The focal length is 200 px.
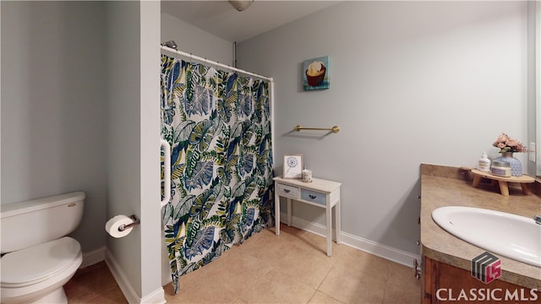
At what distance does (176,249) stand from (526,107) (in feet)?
8.64

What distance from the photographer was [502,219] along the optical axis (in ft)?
3.03

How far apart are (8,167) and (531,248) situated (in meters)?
2.99

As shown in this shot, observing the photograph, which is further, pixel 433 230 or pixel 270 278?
pixel 270 278

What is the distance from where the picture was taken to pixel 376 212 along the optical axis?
1935 millimetres

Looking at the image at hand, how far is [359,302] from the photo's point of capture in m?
1.42

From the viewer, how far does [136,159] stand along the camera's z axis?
1.29m

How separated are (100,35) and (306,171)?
7.43 feet

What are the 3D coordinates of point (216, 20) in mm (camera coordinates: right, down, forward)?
(-613, -1501, 2322)

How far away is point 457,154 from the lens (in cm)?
155

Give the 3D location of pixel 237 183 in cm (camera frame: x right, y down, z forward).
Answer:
(-35, 33, 212)

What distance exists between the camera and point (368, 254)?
1950 mm

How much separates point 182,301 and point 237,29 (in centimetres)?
279

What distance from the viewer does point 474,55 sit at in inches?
57.6

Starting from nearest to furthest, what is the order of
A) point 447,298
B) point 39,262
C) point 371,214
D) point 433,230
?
point 447,298 → point 433,230 → point 39,262 → point 371,214

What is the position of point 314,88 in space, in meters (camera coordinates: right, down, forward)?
(0.48, -0.69, 2.19)

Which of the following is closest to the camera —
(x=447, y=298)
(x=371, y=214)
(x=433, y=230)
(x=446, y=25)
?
(x=447, y=298)

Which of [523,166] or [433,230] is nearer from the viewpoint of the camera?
[433,230]

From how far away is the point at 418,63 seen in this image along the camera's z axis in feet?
5.47

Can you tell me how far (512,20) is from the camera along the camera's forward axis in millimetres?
1344

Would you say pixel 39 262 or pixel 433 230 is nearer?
pixel 433 230

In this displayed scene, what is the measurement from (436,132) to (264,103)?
167 cm

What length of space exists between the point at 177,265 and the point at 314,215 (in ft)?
4.78
